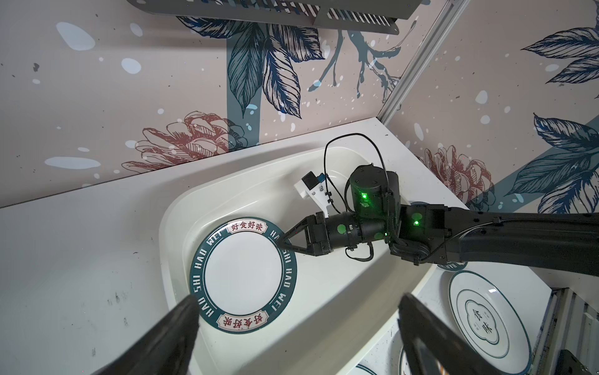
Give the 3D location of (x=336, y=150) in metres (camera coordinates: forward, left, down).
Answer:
(0.522, -0.095, -0.076)

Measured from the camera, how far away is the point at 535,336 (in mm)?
471

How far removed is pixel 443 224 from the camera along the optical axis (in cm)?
30.7

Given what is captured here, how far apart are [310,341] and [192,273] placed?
22.0 cm

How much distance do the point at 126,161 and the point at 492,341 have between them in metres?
0.821

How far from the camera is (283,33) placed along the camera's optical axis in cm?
42.6

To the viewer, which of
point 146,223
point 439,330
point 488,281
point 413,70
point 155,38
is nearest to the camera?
point 439,330

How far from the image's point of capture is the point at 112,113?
353mm

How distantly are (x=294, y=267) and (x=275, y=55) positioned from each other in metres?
0.408

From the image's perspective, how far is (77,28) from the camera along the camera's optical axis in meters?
0.268

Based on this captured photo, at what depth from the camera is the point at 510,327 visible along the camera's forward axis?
0.464 m

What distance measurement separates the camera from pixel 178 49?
1.137 feet

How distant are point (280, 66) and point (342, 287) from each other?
0.458m

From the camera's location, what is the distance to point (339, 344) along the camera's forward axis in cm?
33.2

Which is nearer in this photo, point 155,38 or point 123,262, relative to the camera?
point 155,38

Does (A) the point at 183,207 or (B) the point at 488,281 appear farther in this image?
(B) the point at 488,281

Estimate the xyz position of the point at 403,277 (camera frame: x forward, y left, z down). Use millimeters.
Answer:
(432, -217, 180)
